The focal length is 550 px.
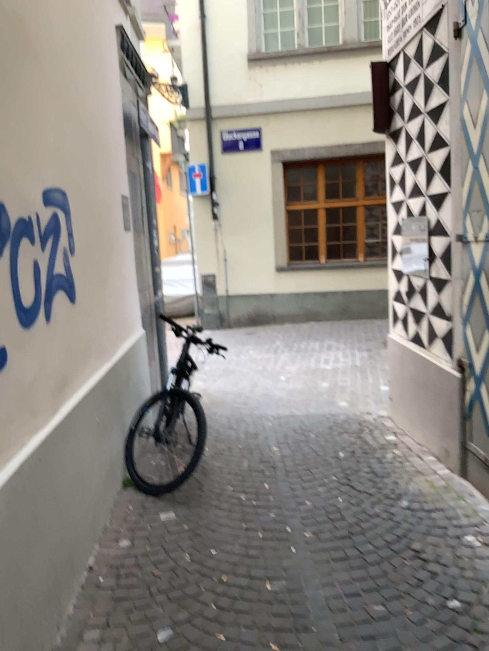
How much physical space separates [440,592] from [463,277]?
1669mm

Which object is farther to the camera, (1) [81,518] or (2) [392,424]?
(2) [392,424]

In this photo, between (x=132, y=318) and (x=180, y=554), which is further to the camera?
(x=132, y=318)

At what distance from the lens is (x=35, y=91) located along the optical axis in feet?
7.75

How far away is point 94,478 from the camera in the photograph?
113 inches

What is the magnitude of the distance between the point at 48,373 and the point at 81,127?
1.61 metres

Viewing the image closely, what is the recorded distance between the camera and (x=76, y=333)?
277cm

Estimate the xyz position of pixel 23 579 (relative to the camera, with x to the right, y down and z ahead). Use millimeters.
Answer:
(-741, 855, 1833)

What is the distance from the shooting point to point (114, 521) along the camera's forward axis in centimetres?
305

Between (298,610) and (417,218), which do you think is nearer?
(298,610)

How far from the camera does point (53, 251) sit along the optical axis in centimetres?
251

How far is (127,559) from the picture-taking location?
2.67m

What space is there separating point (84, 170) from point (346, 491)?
249cm

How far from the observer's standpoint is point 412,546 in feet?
8.93

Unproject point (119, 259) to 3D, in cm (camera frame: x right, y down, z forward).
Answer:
(-93, -48, 407)

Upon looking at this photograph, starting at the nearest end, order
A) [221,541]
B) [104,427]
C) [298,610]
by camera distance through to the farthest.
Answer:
[298,610]
[221,541]
[104,427]

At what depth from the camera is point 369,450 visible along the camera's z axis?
13.3ft

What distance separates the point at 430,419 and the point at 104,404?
2179 millimetres

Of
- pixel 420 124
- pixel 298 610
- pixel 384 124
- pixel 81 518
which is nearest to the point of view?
pixel 298 610

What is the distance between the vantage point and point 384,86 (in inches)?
170

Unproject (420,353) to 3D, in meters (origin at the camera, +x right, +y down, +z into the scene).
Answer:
(1.25, 0.22, 3.95)

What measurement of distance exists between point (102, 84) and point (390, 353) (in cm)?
293

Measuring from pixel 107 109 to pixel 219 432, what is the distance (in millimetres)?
2625
